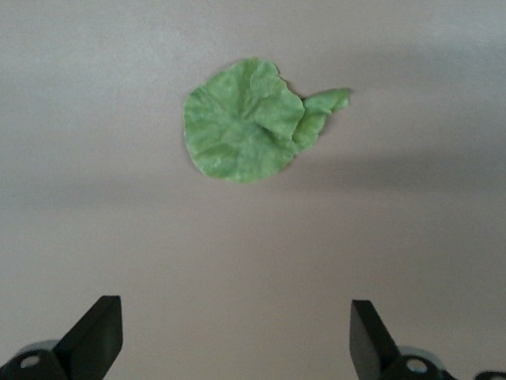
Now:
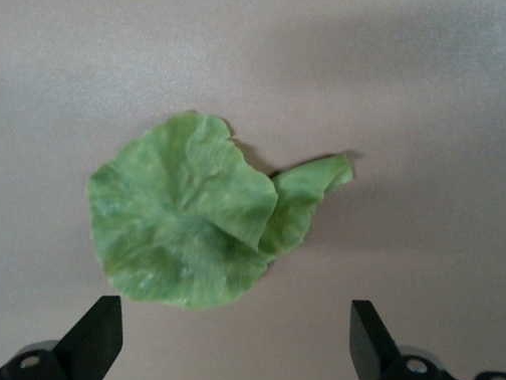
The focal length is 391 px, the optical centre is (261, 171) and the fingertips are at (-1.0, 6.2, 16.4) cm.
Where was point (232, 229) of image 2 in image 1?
[276, 128]
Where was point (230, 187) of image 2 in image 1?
[276, 103]
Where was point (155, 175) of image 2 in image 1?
[232, 94]
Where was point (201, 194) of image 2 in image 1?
[257, 108]
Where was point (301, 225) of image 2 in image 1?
[317, 125]
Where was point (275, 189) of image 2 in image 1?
[303, 106]
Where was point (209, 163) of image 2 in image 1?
[263, 90]
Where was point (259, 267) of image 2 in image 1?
[288, 157]
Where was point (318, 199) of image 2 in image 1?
[327, 113]
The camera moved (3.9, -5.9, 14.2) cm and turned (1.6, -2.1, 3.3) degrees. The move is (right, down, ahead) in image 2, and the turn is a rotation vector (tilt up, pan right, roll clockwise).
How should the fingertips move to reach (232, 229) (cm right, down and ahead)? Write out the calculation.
Match in image 1: (276, 128)
Lens distortion: small
Without the rotation = (276, 128) rotated by (-1.6, 2.1, -3.3) degrees = (288, 138)
Parallax in y = 138 − 229 = -91 px
Pixels from centre = 138 − 171 = -33 px
Depth = (focal length × move down − pixels from centre × move ahead) ÷ parallax = (391 × (-5.9) − (-33) × 14.2) ÷ (-91) = (-2306.9 − (-468.6)) ÷ (-91) = -1838.3 ÷ (-91) = 20.2 cm
Right of the camera = (x − centre x) × depth ÷ focal length = (232 − 261) × 20.2 ÷ 391 = -1.5 cm
Down from the camera = (y − centre y) × depth ÷ focal length = (229 − 171) × 20.2 ÷ 391 = 3.0 cm
Offset = (right, down, depth) − fingertips = (-1.5, 3.0, 20.2) − (-1.0, 6.2, 16.4) = (-0.5, -3.2, 3.8) cm
Would the fingertips close on that exact spot? no
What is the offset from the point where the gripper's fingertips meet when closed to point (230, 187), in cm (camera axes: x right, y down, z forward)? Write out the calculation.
Match in image 1: (276, 103)
Lens distortion: small
Without the rotation = (276, 103) rotated by (-1.6, 2.1, -3.3) degrees = (287, 113)
Parallax in y = 113 − 187 = -74 px
Pixels from centre = 113 − 171 = -58 px
Depth = (focal length × move down − pixels from centre × move ahead) ÷ parallax = (391 × (-5.9) − (-58) × 14.2) ÷ (-74) = (-2306.9 − (-823.6)) ÷ (-74) = -1483.3 ÷ (-74) = 20.0 cm
Right of the camera = (x − centre x) × depth ÷ focal length = (230 − 261) × 20.0 ÷ 391 = -1.6 cm
Down from the camera = (y − centre y) × depth ÷ focal length = (187 − 171) × 20.0 ÷ 391 = 0.8 cm
Offset = (right, down, depth) − fingertips = (-1.6, 0.8, 20.0) − (-1.0, 6.2, 16.4) = (-0.6, -5.4, 3.6) cm
Would the fingertips close on that exact spot? no
